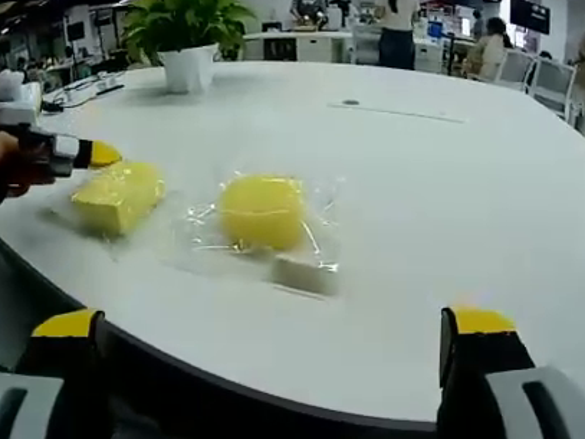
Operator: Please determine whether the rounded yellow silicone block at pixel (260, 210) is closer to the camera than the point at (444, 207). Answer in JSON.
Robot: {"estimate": true}
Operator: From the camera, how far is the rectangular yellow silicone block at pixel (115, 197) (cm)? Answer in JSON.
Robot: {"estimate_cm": 26.3}
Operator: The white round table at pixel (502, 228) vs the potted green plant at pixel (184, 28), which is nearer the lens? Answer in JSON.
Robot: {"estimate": "white round table"}
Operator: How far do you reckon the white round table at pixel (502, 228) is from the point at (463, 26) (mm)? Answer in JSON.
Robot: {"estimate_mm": 3481}
